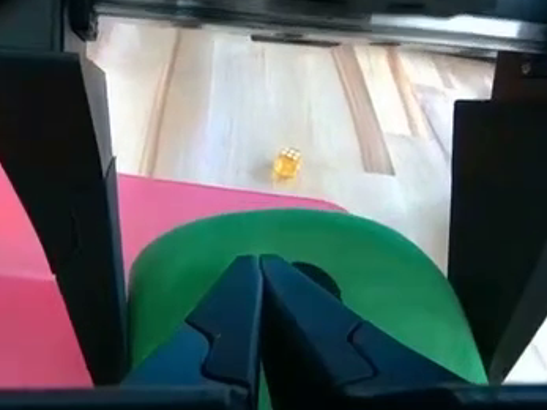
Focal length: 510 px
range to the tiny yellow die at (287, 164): 32.9 cm
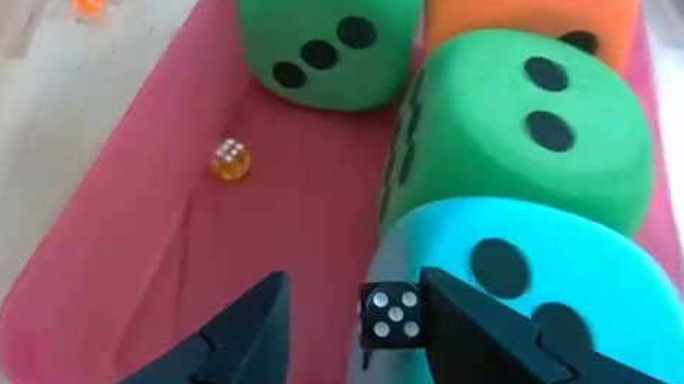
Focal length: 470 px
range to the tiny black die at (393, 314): 10.4 cm
